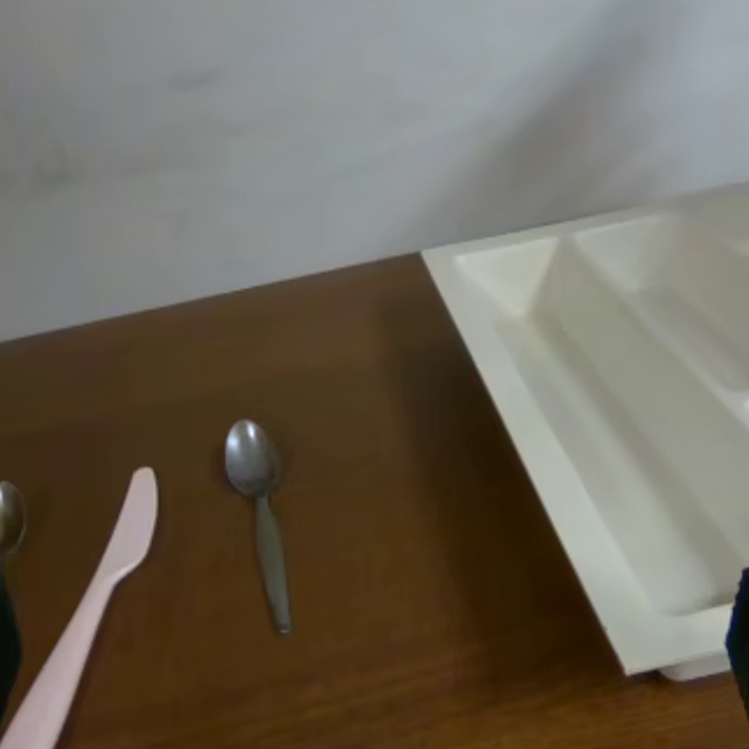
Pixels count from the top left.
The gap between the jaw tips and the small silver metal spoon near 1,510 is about 36.7 cm.
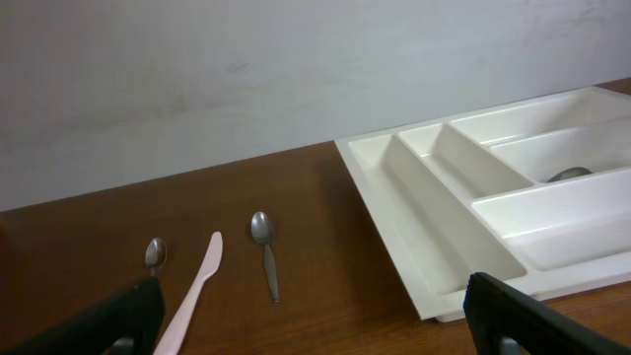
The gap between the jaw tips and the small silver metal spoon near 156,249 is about 36.9 cm.
